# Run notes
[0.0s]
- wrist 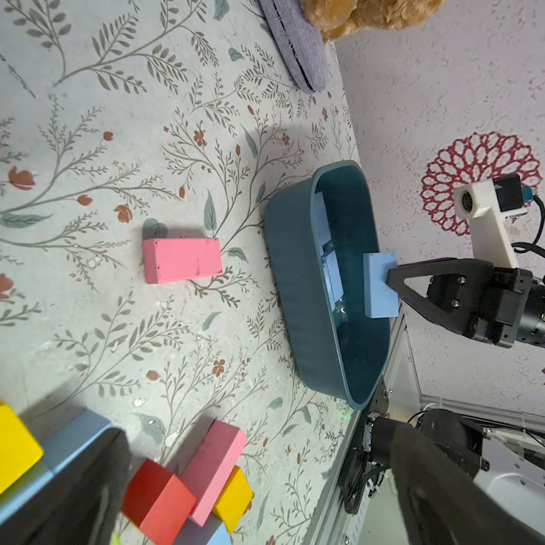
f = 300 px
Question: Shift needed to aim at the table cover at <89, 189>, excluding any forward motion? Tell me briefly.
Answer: It needs 10.9 centimeters to the left and 4.5 centimeters up.

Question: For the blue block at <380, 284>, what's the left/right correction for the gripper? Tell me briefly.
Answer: Estimate: 11.4 centimeters to the right.

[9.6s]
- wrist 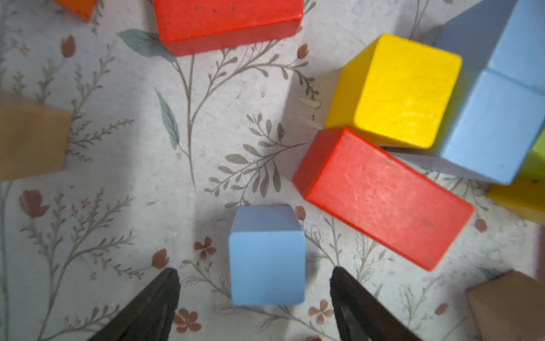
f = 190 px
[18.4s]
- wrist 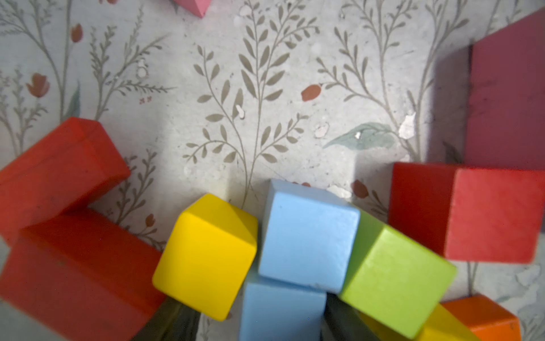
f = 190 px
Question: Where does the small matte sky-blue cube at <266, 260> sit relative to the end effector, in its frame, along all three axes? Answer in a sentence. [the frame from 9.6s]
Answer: Travel 0.3 centimeters to the right, 2.3 centimeters up and 1.0 centimeters back.

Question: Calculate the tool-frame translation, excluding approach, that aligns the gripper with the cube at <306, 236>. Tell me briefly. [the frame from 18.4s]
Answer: Shift 1.7 centimeters to the right and 3.8 centimeters up.

